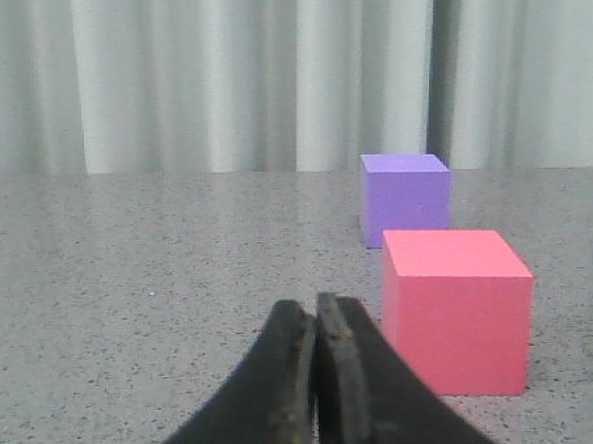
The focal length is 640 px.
Find a purple cube and give the pixel.
x=404, y=199

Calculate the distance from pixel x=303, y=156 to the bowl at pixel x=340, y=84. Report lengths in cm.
Not in frame

At which pixel can you see a pink-red cube, and how far away, in cm?
x=457, y=312, 29.2cm

